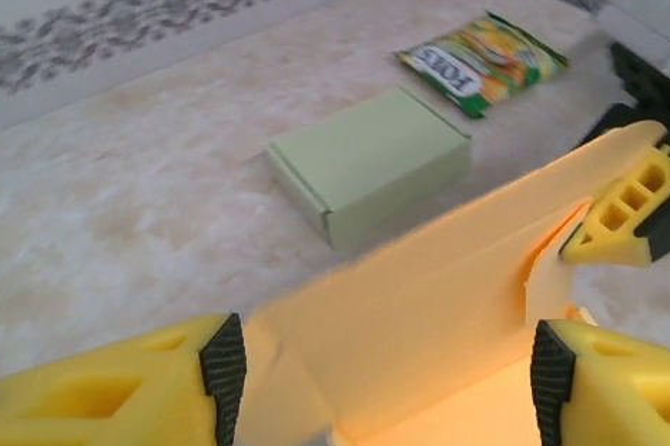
**Question:** how far ahead along the gripper direction is the paper box at pixel x=398, y=355
**Answer:** 12 centimetres ahead.

**Question:** Please say if the pale green box at pixel x=357, y=164 is on the left or right of the tool.
**Answer:** My answer: left.

**Question:** Advance the TCP 20 centimetres along its approach direction: would it remain short of the pale green box at pixel x=357, y=164? Write 1 for yes and 0 for no.
**Answer:** 1

**Question:** what in-plane offset gets the end effector aligned with the paper box at pixel x=398, y=355 in the wrist cam view
**Answer:** Slide 0 centimetres to the right and 13 centimetres down.

